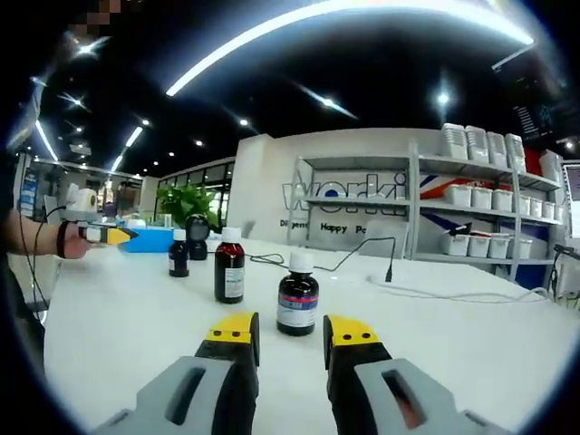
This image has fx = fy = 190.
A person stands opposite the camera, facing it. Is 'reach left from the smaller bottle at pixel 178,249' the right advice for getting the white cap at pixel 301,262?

yes

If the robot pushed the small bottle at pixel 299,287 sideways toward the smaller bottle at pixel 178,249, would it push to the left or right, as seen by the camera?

left

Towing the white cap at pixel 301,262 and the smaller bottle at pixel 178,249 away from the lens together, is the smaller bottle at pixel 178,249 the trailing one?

no

